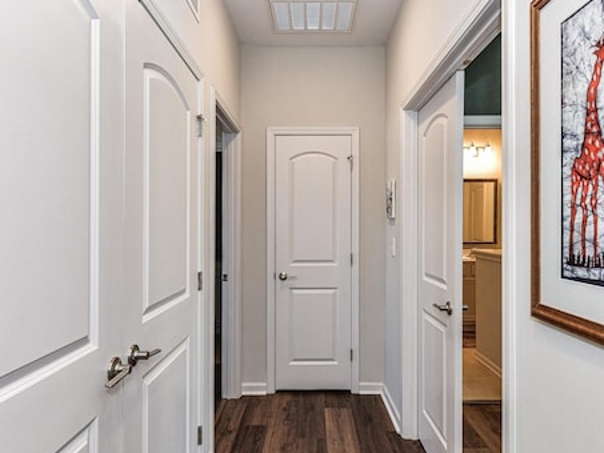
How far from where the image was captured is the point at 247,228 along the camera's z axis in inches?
133

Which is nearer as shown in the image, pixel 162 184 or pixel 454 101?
pixel 162 184

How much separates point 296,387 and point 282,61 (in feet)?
8.20

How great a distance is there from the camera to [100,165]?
3.74 feet

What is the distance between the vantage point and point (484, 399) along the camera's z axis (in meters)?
3.11

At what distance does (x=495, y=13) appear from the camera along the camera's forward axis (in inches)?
55.6

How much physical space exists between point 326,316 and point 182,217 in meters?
1.82

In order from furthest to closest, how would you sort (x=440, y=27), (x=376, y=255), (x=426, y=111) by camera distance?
(x=376, y=255)
(x=426, y=111)
(x=440, y=27)

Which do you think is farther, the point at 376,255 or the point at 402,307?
the point at 376,255

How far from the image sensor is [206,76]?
224cm

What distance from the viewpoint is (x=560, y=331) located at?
101cm

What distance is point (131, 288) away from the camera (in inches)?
53.3

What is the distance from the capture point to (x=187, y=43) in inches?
75.6

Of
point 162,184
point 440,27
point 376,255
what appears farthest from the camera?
point 376,255

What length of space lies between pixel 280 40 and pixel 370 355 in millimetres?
2463

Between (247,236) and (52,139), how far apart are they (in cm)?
246

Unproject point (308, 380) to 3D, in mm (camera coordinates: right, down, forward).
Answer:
(56, 1187, 3374)

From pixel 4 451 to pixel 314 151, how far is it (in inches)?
111

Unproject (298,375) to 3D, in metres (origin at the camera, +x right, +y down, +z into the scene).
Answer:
(-0.03, 1.15, 3.38)

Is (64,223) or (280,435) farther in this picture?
(280,435)

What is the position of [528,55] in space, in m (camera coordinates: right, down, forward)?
(0.61, -0.46, 1.16)

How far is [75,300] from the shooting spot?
1.05m

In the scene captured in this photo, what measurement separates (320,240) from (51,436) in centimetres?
255
